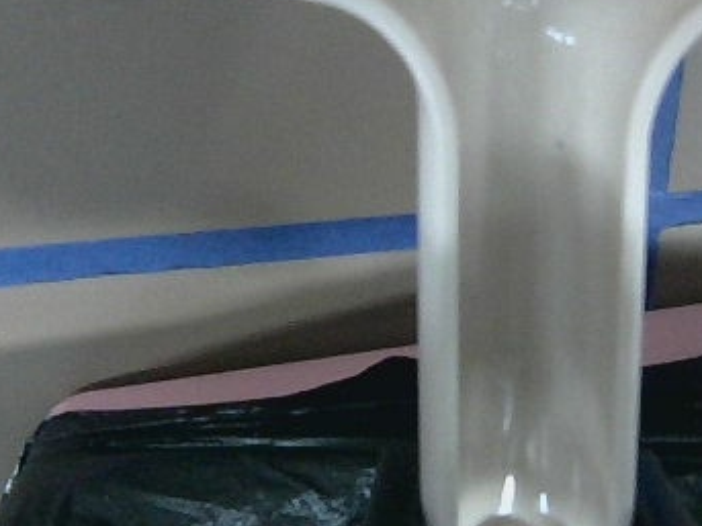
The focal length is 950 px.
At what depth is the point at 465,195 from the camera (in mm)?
127

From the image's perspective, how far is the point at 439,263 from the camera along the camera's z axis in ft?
0.404

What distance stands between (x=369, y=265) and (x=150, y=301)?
0.155 ft

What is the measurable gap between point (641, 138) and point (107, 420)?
12.5cm

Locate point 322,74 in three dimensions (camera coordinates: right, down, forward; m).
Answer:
(-0.006, -0.037, 0.187)

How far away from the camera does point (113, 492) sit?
6.95 inches

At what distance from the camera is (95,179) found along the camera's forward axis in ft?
0.636

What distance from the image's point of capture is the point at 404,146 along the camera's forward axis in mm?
196

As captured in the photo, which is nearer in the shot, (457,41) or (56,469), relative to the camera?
(457,41)

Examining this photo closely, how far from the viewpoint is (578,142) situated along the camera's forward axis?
0.409 feet

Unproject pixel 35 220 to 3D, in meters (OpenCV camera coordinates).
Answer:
(-0.063, -0.009, 0.197)

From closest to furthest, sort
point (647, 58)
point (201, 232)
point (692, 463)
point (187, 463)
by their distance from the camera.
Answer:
1. point (647, 58)
2. point (692, 463)
3. point (187, 463)
4. point (201, 232)

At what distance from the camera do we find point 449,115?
117 mm

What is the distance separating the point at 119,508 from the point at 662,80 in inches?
4.71

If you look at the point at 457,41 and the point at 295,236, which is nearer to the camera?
the point at 457,41

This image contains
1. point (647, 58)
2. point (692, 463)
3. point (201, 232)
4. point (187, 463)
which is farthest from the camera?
point (201, 232)

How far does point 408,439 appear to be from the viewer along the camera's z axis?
6.84 inches

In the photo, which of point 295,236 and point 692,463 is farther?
point 295,236

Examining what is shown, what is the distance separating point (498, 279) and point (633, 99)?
3.0 centimetres

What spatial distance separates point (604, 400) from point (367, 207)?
87 mm

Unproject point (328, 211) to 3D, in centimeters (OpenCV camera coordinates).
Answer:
(-0.5, -1.1, 20.1)

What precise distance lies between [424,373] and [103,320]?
0.103 meters

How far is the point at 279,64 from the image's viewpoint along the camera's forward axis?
0.610 ft
